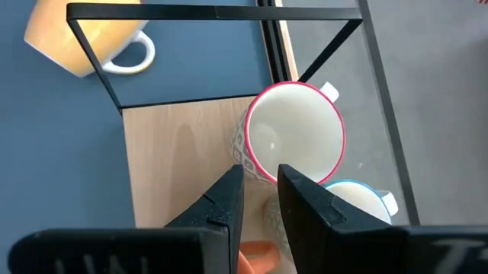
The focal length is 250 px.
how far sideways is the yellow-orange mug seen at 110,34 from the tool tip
left 14.7 cm
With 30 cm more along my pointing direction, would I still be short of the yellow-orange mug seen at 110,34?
no
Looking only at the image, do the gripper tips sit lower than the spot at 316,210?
no
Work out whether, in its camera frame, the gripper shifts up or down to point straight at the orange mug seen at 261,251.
down
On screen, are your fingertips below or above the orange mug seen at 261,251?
above
